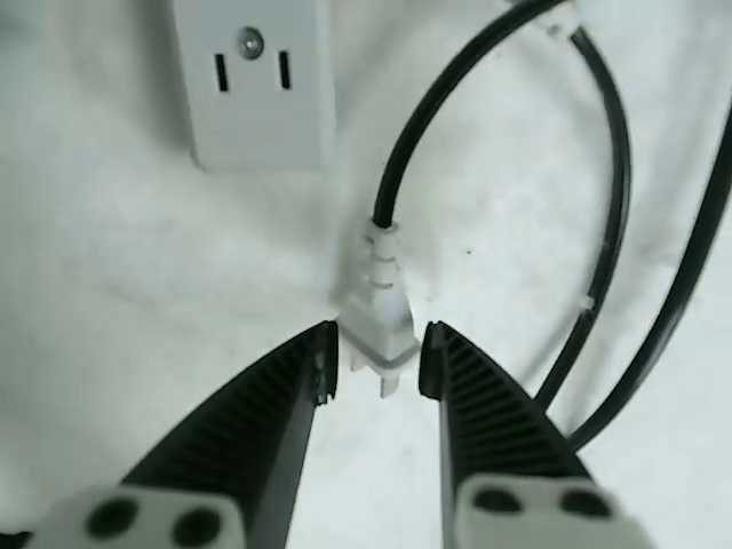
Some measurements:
the grey-white single outlet at <254, 80> depth estimate - 10 centimetres
pixel <112, 225>/pixel <643, 20> closer to camera - pixel <643, 20>
pixel <478, 36> camera distance - 10 centimetres
estimated depth of pixel <16, 265> - 14 centimetres
proximity winner pixel <97, 222> vs pixel <447, 28> - pixel <447, 28>
sensor-to-pixel <213, 337> distance - 15 centimetres
the grey-white single outlet at <254, 80> to pixel <16, 265> straight line - 9 centimetres
pixel <112, 225> to pixel <447, 28> dist - 10 centimetres
